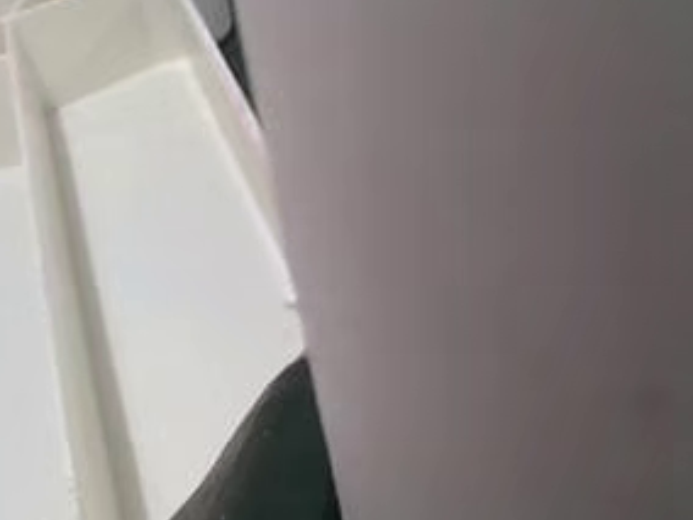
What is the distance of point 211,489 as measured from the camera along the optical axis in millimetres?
70

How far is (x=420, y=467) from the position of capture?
54mm

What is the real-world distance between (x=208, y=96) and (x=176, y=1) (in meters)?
0.041

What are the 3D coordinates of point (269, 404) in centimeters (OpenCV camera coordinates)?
(-0.5, 1.0, 7.3)

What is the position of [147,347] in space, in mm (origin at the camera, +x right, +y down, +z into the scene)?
(-37, 16, 196)

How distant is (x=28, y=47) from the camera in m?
0.290

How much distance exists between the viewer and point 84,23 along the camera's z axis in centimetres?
29.3

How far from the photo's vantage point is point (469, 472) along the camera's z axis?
5.3cm

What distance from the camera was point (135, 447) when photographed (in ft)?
0.565

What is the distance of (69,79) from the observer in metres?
0.292

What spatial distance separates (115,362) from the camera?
0.638ft

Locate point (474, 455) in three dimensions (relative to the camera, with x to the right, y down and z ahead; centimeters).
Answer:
(0.7, 1.0, 5.2)

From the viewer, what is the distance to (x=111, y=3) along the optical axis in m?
0.295
